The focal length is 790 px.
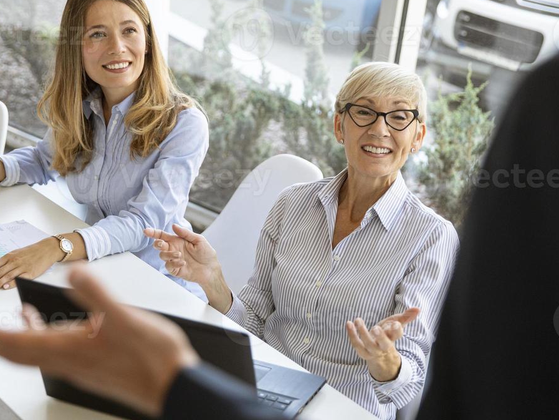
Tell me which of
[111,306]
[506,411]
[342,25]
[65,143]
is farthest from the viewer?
[342,25]

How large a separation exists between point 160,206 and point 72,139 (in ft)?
1.60

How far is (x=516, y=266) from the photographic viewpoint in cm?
45

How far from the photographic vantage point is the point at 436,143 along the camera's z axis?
3.49 meters

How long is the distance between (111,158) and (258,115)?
1.54 meters

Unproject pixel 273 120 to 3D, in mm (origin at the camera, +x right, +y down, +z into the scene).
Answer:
(-32, -469, 4119)

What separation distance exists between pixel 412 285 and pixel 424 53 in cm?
172

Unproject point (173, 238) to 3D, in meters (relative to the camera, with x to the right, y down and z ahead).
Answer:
(-0.28, 0.08, 2.13)

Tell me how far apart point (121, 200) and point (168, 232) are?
0.65ft

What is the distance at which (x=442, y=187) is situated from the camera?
350 centimetres

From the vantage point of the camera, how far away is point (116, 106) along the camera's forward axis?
108 inches

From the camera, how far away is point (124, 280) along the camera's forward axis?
7.11 ft

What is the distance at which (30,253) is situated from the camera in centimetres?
211

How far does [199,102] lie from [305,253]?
2.37 metres

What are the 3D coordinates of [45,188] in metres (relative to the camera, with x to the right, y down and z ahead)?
(-1.02, -0.10, 3.47)

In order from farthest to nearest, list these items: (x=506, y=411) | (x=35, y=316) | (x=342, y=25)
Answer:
(x=342, y=25) > (x=35, y=316) > (x=506, y=411)

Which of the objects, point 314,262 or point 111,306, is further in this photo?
point 314,262

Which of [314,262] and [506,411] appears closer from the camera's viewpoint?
[506,411]

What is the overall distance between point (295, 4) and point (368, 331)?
240 centimetres

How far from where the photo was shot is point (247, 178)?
2.90 m

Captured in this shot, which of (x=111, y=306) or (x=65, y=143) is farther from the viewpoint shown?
(x=65, y=143)

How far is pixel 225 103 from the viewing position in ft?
14.1

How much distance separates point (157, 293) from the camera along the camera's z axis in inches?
81.9
